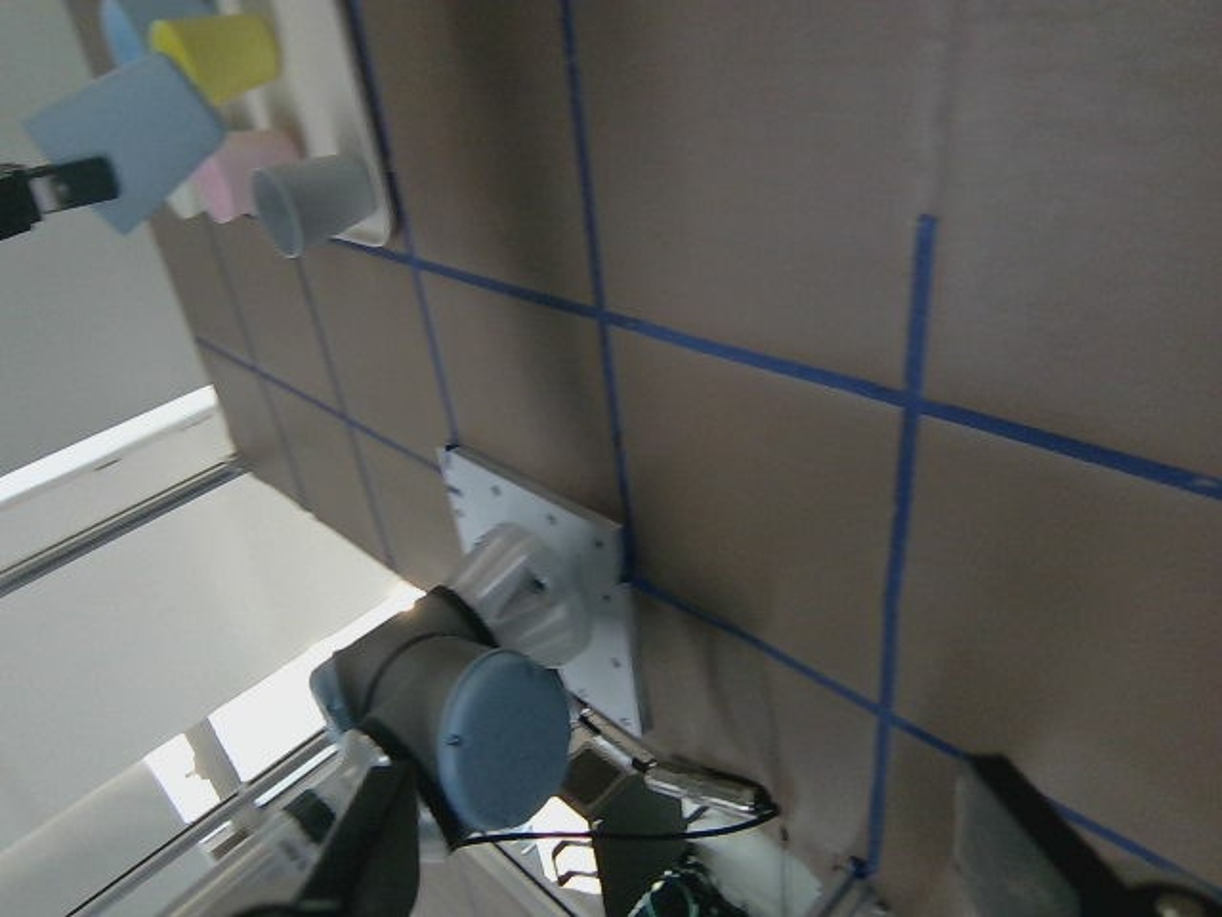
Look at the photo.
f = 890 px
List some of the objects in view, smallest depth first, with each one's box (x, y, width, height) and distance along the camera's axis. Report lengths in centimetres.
gray cup: [252, 155, 124, 103]; 71.4 cm
yellow cup: [149, 13, 132, 92]; 74.3 cm
white tray: [218, 0, 177, 246]; 76.1 cm
pink cup: [193, 130, 107, 94]; 78.8 cm

